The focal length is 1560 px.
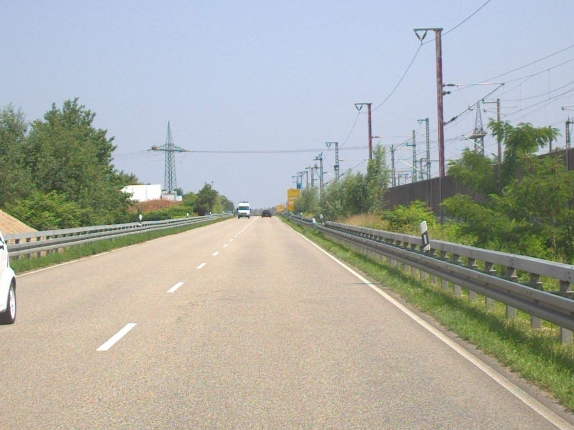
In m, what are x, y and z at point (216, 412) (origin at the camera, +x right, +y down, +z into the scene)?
(-0.52, 1.45, 11.46)

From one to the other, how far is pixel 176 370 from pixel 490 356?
3551 millimetres

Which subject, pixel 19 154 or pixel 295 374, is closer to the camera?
pixel 295 374

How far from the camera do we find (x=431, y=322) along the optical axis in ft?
68.1

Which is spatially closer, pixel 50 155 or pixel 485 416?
pixel 485 416

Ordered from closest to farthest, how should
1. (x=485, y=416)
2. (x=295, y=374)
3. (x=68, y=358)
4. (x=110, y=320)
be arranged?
(x=485, y=416), (x=295, y=374), (x=68, y=358), (x=110, y=320)

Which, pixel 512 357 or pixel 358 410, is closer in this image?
pixel 358 410

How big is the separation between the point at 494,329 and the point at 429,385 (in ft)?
15.4

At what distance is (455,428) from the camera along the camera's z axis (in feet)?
35.5

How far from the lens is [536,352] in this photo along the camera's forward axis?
15.3 m

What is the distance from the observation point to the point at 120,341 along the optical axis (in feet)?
57.3

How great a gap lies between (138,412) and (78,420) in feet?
1.87

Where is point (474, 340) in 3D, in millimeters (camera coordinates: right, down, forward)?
(2172, 1436, 18021)

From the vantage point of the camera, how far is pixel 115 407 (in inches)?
463

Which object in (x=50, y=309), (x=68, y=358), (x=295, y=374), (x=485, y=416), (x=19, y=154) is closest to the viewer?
(x=485, y=416)

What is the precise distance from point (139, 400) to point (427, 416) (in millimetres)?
2348

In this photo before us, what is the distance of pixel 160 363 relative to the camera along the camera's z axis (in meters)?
15.0

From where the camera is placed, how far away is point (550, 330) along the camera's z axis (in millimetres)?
19007

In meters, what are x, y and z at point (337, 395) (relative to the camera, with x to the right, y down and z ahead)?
(0.41, 1.46, 12.65)

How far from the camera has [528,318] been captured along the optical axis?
68.5 feet

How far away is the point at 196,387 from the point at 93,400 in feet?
3.81

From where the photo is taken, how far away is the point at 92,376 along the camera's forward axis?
14.0 meters

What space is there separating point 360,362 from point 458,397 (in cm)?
288
